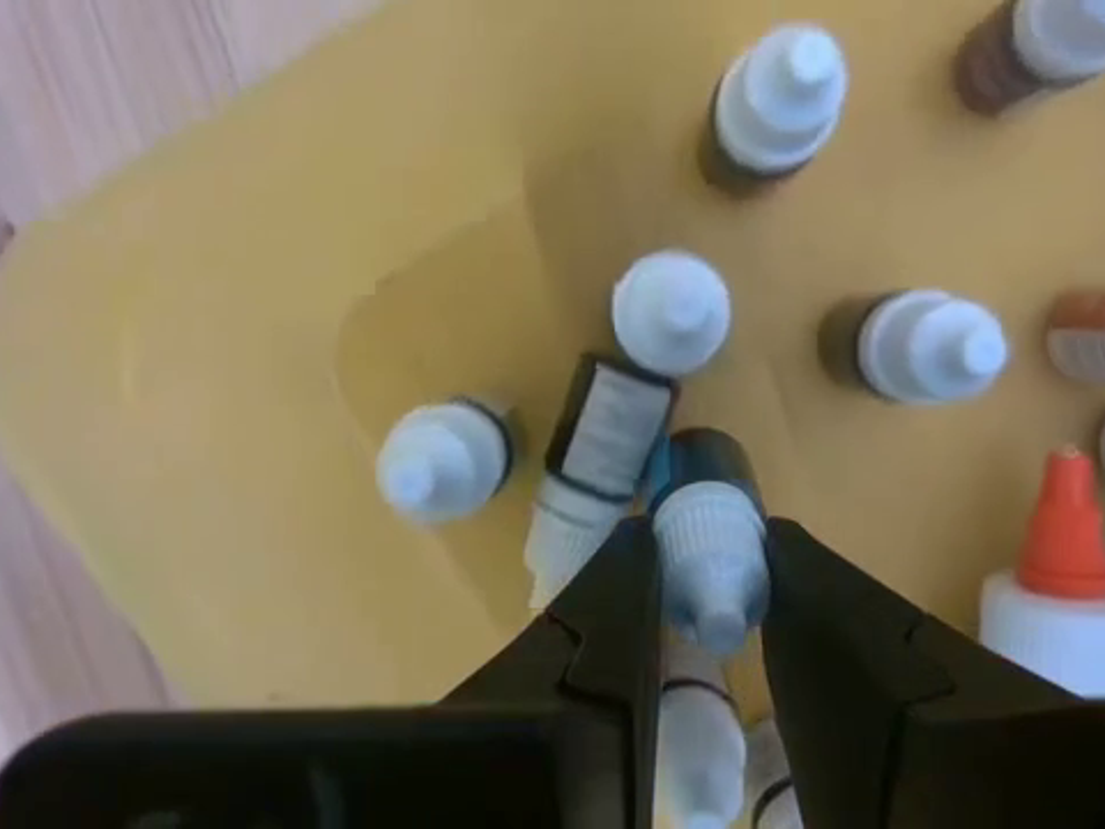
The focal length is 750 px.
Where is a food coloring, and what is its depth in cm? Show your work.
Position in the image: (921, 346)
Opposite edges: (913, 291), (913, 404)
Size in the image = 404 - 291 = 113 px
Physical size ~ 1.7 cm
Distance = focal length * physical size / size in the image = 750 * 1.7 / 113 = 11.3 cm
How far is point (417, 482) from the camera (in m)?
0.101
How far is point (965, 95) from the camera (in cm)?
13.9
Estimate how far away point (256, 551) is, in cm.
14.8
